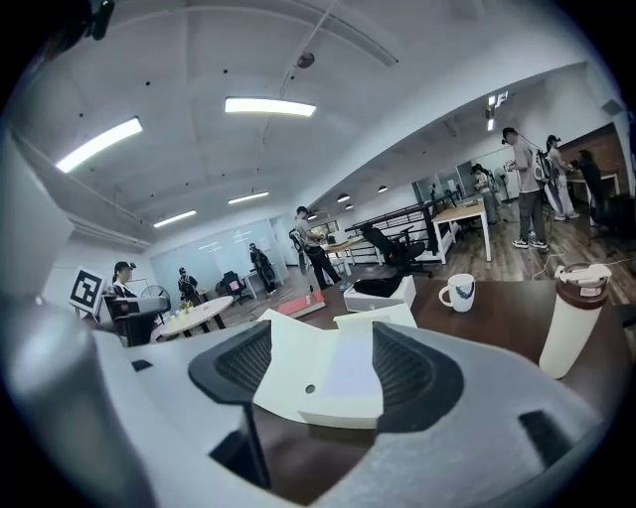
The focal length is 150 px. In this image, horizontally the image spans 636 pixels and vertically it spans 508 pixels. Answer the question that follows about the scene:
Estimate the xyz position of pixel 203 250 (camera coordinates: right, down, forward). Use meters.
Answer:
(-3.674, 0.052, 4.059)

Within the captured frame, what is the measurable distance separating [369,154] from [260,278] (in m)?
4.032

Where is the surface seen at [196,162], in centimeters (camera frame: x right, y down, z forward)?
(-288.7, -204.1, 263.5)

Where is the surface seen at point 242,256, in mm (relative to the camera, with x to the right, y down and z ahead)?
(-2504, 249, 4606)

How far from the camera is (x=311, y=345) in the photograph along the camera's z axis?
16.50 inches

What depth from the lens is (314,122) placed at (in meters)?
2.735

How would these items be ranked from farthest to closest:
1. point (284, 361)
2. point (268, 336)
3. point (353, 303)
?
point (353, 303), point (284, 361), point (268, 336)

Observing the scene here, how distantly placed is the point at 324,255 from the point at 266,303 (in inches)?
75.80

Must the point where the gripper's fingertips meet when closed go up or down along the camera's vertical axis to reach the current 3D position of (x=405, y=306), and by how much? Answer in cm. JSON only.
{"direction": "down", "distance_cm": 11.6}

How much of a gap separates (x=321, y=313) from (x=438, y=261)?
7.801 feet

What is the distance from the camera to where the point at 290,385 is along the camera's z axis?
27.6 cm

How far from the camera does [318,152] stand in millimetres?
3418

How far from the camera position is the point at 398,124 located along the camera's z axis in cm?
181.2

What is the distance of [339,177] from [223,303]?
333.5 cm

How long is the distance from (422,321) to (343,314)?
1.012 ft

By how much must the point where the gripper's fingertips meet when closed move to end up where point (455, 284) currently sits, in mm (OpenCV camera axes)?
(375, 43, 210)

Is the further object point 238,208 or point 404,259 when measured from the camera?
point 238,208

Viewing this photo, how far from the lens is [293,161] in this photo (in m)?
4.175

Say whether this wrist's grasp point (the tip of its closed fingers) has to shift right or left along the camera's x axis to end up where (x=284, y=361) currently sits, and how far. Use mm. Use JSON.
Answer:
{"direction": "left", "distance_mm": 86}

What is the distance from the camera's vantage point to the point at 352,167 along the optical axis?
114.43 inches

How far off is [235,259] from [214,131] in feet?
11.835

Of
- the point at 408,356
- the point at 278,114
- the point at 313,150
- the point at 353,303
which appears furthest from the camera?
the point at 313,150

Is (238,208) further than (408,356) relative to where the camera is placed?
Yes

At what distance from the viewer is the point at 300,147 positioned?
11.692ft

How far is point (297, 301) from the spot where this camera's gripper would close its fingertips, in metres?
0.744

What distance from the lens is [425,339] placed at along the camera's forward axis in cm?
5.6

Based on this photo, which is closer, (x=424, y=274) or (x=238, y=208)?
(x=424, y=274)
